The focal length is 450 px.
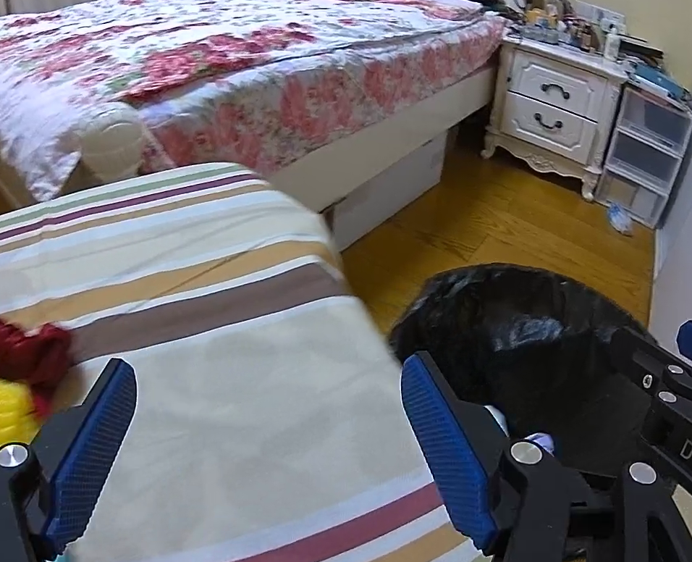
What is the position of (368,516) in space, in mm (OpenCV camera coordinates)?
(13, 97, 166)

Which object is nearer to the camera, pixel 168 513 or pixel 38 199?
pixel 168 513

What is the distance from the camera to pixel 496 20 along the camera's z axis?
147.2 centimetres

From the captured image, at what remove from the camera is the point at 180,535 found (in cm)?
14.8

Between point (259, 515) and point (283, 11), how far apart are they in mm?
1290

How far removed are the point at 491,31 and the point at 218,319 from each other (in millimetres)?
1648

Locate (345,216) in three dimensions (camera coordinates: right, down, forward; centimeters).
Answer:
(0.0, -17.6, 121.8)

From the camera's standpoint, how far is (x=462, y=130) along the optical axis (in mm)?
1942

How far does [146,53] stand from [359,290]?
785mm

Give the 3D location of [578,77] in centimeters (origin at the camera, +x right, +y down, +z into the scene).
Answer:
(93.0, -74.0, 141.1)

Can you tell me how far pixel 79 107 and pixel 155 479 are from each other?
556 millimetres

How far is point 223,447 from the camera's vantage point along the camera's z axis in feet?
0.596

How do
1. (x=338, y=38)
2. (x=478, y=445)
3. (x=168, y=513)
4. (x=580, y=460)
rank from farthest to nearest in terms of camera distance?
(x=338, y=38)
(x=580, y=460)
(x=168, y=513)
(x=478, y=445)

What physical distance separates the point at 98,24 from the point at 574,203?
74.55 inches

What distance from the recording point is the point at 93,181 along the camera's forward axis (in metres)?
0.522

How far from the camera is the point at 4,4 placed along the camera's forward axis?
161.9cm

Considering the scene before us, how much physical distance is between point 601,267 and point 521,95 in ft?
2.449

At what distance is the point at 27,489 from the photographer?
0.197ft

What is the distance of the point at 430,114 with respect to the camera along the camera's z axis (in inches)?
50.79

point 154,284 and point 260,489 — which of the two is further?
point 154,284

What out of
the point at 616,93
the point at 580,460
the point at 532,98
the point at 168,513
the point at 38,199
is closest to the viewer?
the point at 168,513

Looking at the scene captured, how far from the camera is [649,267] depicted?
1352 mm

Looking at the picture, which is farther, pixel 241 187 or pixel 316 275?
pixel 241 187
